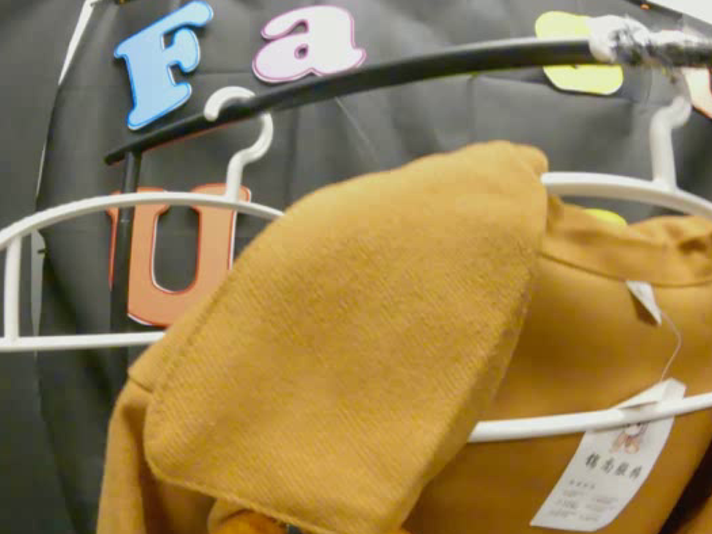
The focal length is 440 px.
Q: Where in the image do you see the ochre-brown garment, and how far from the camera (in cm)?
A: 395,373, 9.3 cm
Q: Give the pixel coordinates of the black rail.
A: 423,61
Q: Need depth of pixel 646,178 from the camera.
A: ~63.4 cm
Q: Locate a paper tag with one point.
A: 600,475
